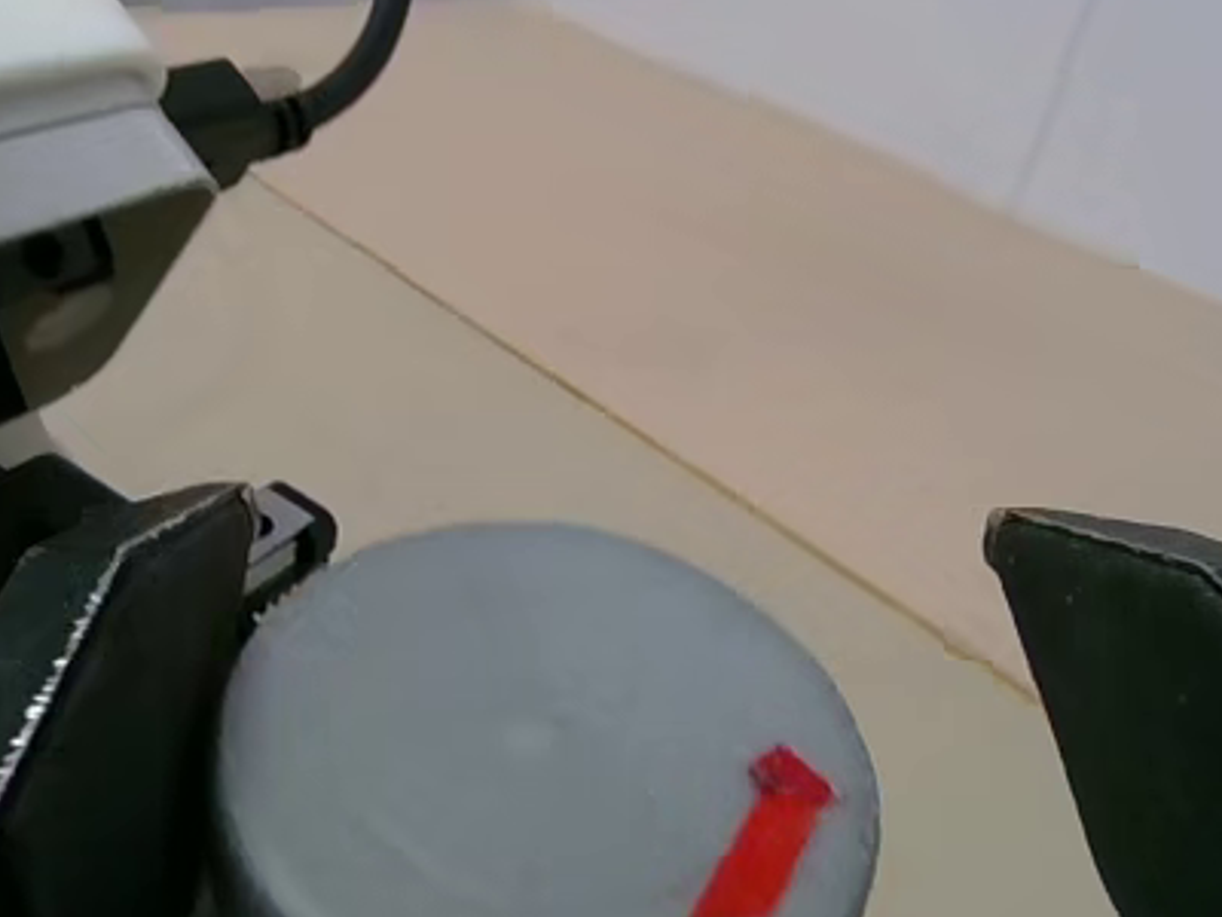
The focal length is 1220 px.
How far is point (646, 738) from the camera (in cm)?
8.3
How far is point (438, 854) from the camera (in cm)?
7.4
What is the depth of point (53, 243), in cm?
10.8
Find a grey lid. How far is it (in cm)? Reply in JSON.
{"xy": [496, 735], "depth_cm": 8.1}
